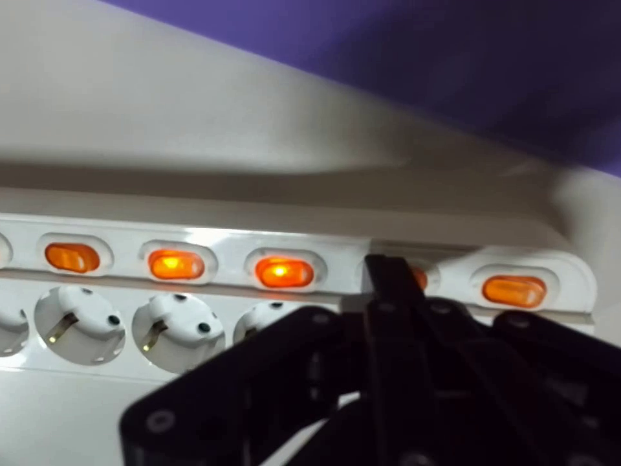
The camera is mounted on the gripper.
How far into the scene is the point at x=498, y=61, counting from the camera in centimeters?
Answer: 17.9 centimetres
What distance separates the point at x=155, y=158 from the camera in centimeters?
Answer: 20.4 centimetres
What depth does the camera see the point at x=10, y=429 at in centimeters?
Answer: 27.5 centimetres
